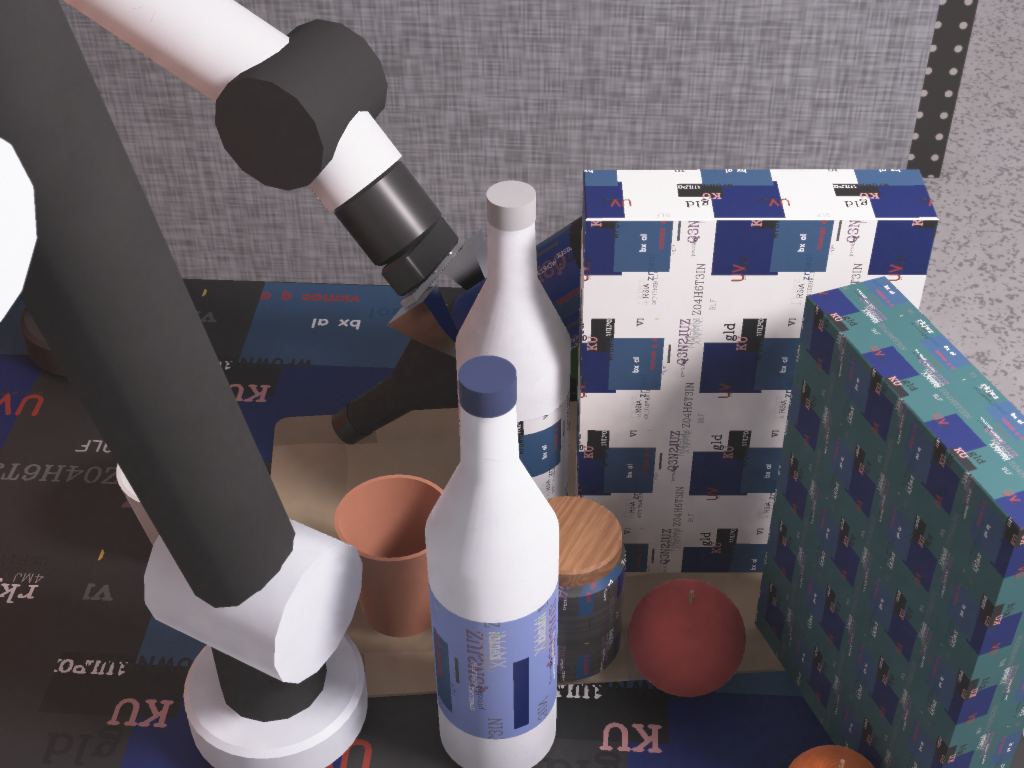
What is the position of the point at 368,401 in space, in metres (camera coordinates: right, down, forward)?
(-0.110, 0.013, 1.066)

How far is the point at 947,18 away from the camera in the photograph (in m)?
2.65

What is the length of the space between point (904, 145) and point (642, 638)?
0.66 metres

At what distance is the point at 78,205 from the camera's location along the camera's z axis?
0.56m

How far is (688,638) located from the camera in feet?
2.89

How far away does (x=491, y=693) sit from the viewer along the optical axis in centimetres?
82.4

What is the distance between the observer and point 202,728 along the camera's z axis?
869 millimetres

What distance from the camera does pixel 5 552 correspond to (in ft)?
3.39

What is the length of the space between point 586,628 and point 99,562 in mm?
376

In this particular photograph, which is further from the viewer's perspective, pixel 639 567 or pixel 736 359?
pixel 639 567

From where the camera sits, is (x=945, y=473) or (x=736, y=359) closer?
(x=945, y=473)

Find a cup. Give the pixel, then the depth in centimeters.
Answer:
[391, 532], 98.0 centimeters

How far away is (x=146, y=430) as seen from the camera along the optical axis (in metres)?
0.66

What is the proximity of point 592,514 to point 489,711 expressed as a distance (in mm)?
145

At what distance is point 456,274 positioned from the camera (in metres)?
1.05

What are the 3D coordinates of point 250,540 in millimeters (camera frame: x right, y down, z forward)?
(-142, 85, 754)

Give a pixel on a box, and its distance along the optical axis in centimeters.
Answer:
(716, 338), 86.6 centimeters

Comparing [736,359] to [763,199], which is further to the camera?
[736,359]

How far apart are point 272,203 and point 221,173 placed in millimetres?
59
